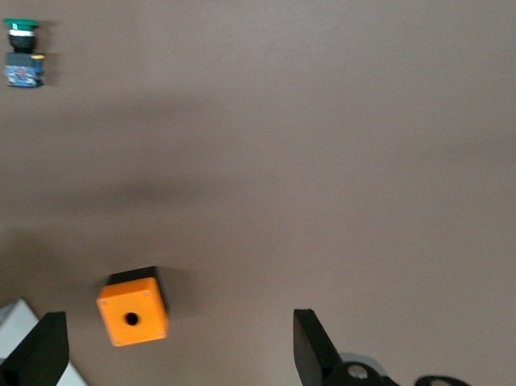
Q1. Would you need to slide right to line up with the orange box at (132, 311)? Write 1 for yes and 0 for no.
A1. 0

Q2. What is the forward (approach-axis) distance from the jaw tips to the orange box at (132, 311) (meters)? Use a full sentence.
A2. To be level with the orange box at (132, 311), the gripper must still advance 0.330m.

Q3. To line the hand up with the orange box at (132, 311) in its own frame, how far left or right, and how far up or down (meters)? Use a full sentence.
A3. To line the gripper up with the orange box at (132, 311) in its own frame, it should move 0.083m left and 0.157m down.

